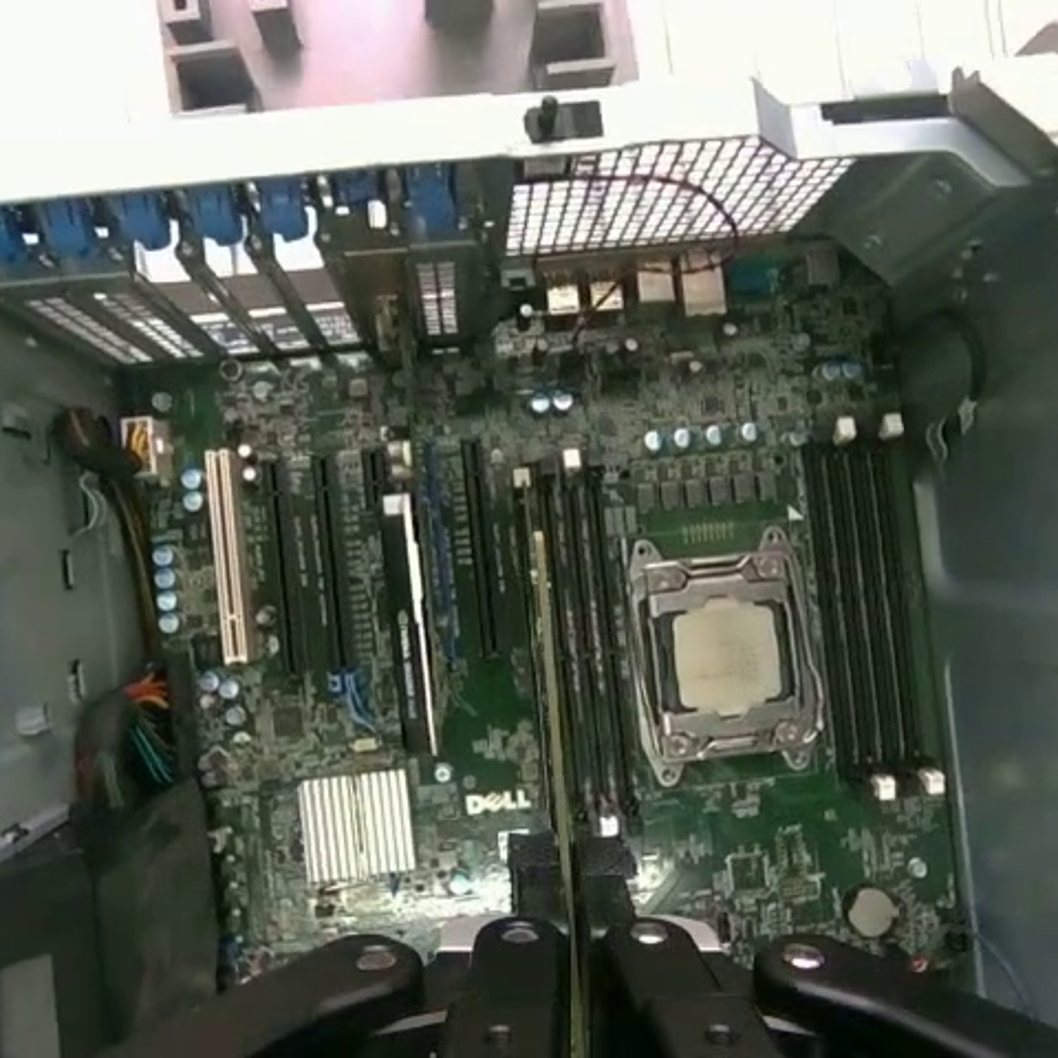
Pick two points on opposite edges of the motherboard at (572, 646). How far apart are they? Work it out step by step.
True span ≈ 30.4 cm
Edge pixels: (195, 699), (920, 598)
Span in pixels = sqrt((920 - 195)^2 + (699 - 598)^2) = 732 px
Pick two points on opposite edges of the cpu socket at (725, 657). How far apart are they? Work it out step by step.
True span ≈ 8.2 cm
Edge pixels: (715, 559), (735, 754)
Span in pixels = sqrt((735 - 715)^2 + (754 - 559)^2) = 196 px
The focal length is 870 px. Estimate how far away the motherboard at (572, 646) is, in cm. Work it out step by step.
Depth = focal length * true span / span in pixels = 870 * 30.4 / 732 = 36.1 cm
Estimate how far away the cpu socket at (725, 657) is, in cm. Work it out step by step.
Depth = focal length * true span / span in pixels = 870 * 8.2 / 196 = 36.4 cm
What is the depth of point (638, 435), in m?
0.369
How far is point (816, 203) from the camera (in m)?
0.311
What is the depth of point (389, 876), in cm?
35.7
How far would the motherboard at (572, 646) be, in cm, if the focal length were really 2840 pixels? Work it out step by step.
Depth = focal length * true span / span in pixels = 2840 * 30.4 / 732 = 117.9 cm
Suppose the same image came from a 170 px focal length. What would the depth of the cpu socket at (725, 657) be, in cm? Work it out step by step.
Depth = focal length * true span / span in pixels = 170 * 8.2 / 196 = 7.1 cm
